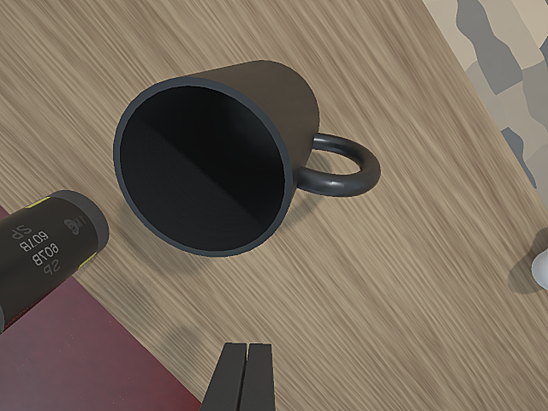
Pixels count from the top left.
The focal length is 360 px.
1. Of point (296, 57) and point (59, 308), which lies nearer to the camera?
Point (296, 57)
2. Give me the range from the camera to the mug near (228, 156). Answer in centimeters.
Roughly 25.0cm
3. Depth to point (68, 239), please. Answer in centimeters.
Roughly 26.5cm
